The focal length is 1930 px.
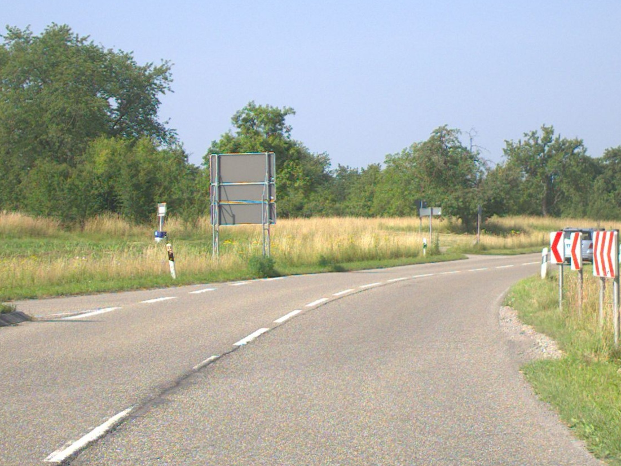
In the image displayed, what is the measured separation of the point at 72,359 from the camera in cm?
2183

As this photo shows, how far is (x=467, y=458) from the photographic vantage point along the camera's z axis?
1302cm

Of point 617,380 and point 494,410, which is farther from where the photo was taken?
point 617,380

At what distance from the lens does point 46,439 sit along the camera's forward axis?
13925 mm

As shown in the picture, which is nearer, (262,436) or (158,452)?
(158,452)

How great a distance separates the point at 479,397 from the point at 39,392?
4.06 m

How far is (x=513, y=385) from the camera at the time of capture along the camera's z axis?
19451 mm

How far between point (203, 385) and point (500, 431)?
483 cm

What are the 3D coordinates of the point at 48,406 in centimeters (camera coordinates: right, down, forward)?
(-223, 147, 1645)

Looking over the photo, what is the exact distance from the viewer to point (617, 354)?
20.3 m

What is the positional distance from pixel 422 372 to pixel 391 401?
3597mm

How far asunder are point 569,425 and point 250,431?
2595mm

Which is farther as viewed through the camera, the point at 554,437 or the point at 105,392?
the point at 105,392

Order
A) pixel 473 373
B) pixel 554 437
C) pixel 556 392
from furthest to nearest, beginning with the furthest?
pixel 473 373
pixel 556 392
pixel 554 437

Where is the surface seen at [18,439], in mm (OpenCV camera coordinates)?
(-2084, 1468, 13810)

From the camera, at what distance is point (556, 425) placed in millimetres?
15408

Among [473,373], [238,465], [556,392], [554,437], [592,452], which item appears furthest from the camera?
[473,373]

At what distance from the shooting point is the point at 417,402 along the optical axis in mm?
17445

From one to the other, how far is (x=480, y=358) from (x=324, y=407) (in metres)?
7.09

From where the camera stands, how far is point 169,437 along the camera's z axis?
46.1 feet

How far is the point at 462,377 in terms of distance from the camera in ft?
66.9

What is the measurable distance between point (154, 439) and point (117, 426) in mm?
996

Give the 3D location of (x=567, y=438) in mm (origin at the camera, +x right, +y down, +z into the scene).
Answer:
(1917, 1516, 14394)
